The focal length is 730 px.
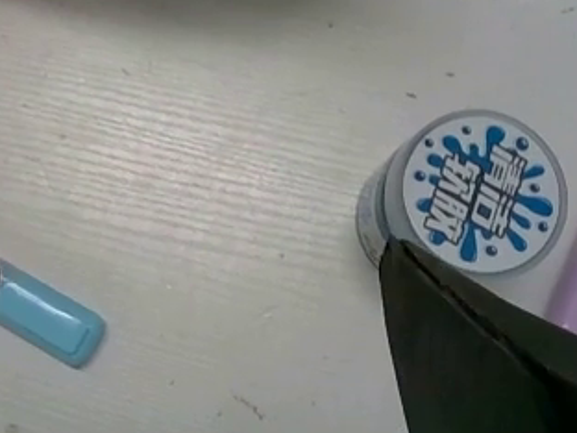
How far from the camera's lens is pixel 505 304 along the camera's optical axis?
0.373 ft

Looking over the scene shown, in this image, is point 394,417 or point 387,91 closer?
point 394,417

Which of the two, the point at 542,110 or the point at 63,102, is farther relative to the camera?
the point at 542,110

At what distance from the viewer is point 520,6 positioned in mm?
363

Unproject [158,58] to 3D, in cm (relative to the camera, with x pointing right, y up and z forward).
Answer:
(-6.2, 7.6, 33.9)

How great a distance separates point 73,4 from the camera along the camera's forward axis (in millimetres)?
339

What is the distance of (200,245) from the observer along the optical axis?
0.328 meters

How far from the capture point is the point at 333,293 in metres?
0.332

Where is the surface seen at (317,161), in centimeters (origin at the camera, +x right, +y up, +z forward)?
(1.3, 2.6, 34.0)

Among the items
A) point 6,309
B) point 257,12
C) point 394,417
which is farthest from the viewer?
point 257,12

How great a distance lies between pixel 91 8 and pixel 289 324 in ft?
0.581

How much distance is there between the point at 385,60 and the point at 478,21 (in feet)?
0.167

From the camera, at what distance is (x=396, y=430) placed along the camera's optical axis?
0.326m

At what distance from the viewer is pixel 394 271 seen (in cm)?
14.8

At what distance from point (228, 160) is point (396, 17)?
10.9 cm

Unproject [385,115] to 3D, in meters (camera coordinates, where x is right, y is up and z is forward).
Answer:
(0.045, 0.048, 0.347)

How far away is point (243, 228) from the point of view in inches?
13.05

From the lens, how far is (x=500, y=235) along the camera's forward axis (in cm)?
27.1

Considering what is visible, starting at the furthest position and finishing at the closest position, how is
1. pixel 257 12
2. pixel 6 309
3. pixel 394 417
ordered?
pixel 257 12 > pixel 394 417 > pixel 6 309

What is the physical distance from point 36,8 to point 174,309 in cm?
16.0

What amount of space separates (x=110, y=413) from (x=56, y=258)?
7.2cm

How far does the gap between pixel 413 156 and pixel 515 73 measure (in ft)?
0.381

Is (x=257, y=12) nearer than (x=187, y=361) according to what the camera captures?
No
